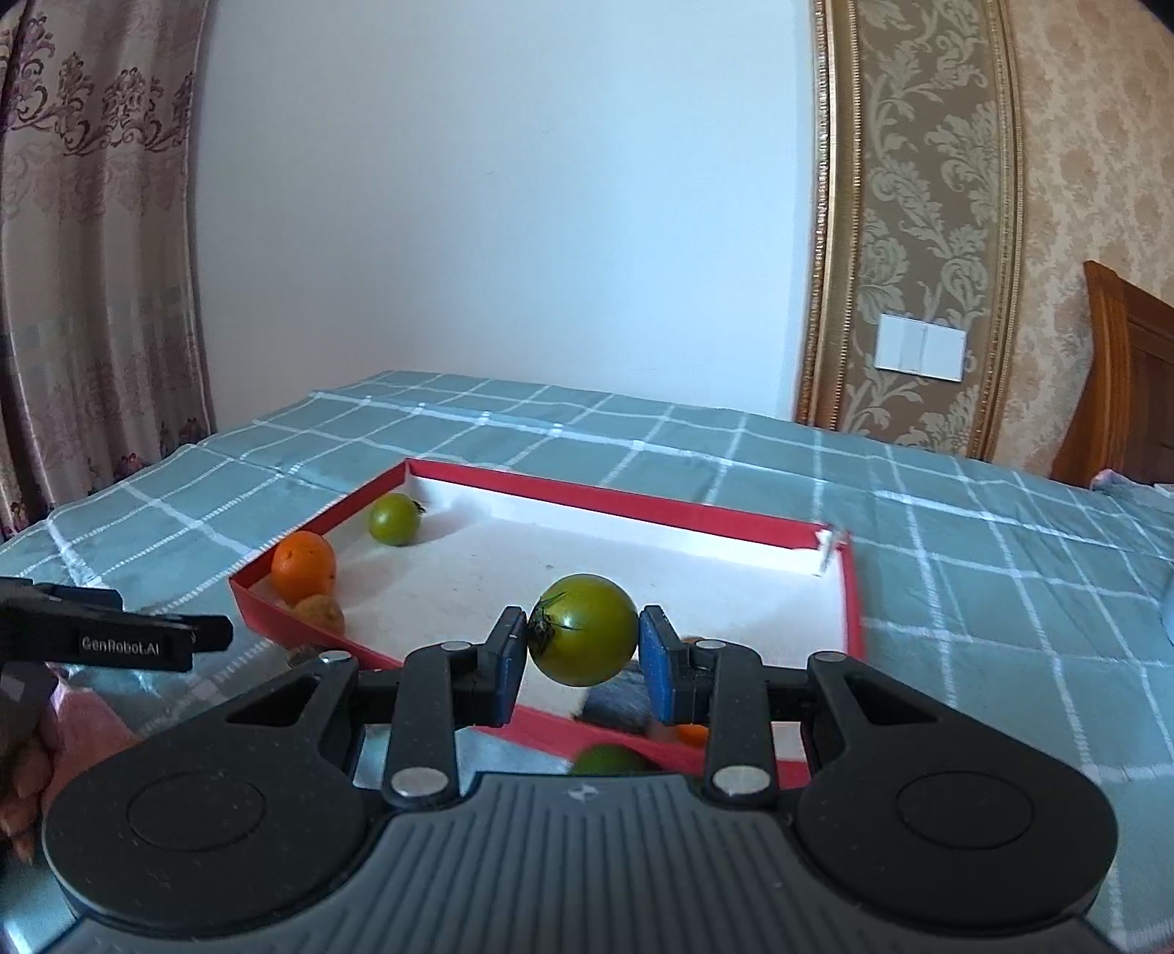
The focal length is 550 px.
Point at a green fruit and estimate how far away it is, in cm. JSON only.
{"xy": [585, 624], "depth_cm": 12.8}
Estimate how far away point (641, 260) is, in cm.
84.4
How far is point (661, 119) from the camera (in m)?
0.743
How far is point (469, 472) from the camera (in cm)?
39.5
